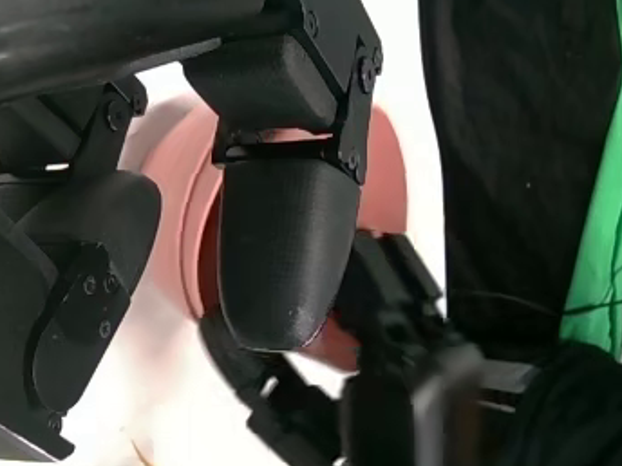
**Question:** Let me know the depth of the spot at (203, 313). I need it in millimeters. No need to be exact. Answer in JSON.
**Answer:** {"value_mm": 305}

**Question:** Find the distance between the spot at (225, 414) and the camera. I need it in millimeters. No need to be exact. Answer in JSON.
**Answer:** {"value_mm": 449}

**Question:** Which is closer: the spot at (534, 98), the spot at (405, 336)? Answer in JSON.
**Answer:** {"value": "spot at (405, 336)"}

**Question:** How far back from the lens is the spot at (434, 378)? I need it in millimeters. No need to be exact. Answer in JSON.
**Answer:** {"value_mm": 264}

**Question:** Any idea how far the spot at (203, 313) is from the spot at (225, 414)? I need it in millimeters. No need to be exact. Answer in JSON.
**Answer:** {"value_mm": 164}

